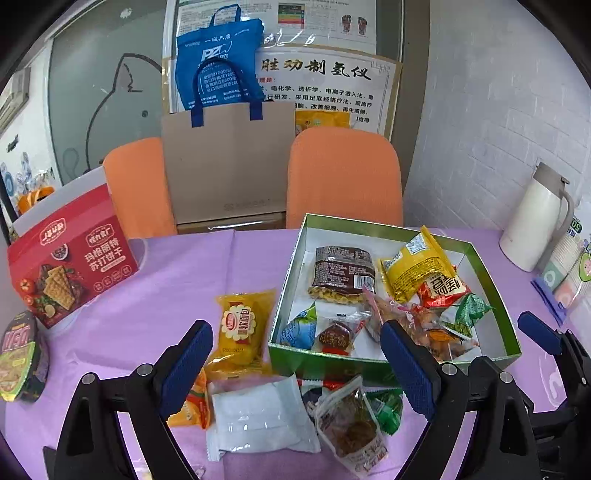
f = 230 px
what depth is point [221, 435] at
=> About 14.0 cm.
For the green box at [491, 291] and the white packet at [259, 417], whose distance to the camera is larger?
=> The green box is farther.
Estimate the real-world distance between point [482, 190] and the green box at [491, 291].
=> Estimated: 53.9 cm.
how far apart the white packet at [259, 417] and point [378, 101]
=> Approximately 106.5 cm.
From where this photo was taken, how far away is the yellow bread pack at [240, 327]?
=> 20.6 cm or so.
i need the depth for point [300, 446]
=> 13.8 cm.
